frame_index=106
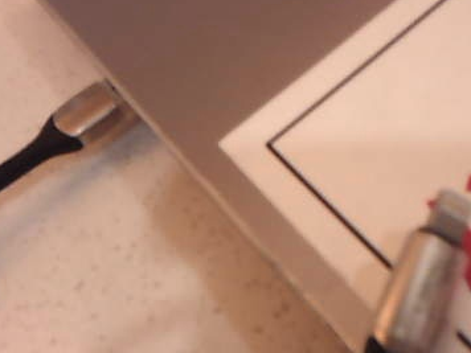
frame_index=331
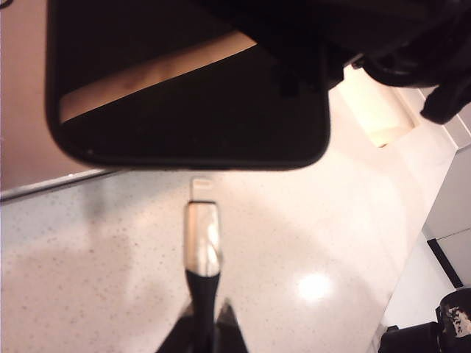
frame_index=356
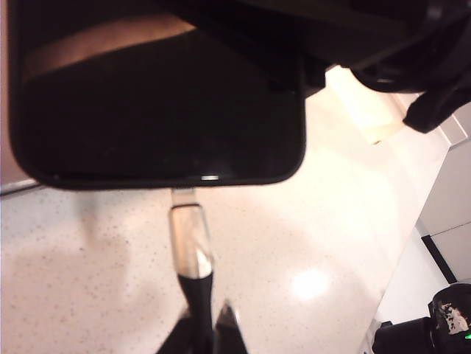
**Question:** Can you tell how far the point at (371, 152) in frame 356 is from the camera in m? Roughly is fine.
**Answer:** 0.54 m

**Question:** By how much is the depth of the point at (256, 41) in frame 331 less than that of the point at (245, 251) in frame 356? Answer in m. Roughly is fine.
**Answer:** 0.14 m

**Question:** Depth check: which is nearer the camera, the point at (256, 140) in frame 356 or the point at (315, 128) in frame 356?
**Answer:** the point at (256, 140) in frame 356

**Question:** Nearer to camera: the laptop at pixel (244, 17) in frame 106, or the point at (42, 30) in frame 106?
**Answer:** the laptop at pixel (244, 17) in frame 106

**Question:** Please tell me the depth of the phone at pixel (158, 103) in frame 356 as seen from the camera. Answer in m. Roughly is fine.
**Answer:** 0.09 m

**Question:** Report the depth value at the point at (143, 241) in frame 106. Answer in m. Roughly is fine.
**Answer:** 0.15 m

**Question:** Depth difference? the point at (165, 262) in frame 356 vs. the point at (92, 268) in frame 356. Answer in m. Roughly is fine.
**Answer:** 0.03 m

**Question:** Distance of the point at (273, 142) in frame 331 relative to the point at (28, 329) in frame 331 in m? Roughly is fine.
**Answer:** 0.12 m

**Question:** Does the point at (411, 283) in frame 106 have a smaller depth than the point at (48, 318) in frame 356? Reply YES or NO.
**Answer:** YES

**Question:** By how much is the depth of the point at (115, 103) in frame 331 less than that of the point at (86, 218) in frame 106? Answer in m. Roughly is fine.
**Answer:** 0.08 m

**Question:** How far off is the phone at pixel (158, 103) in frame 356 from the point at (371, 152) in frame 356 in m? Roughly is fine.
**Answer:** 0.50 m

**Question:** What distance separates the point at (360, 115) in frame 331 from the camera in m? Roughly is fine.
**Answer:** 0.57 m

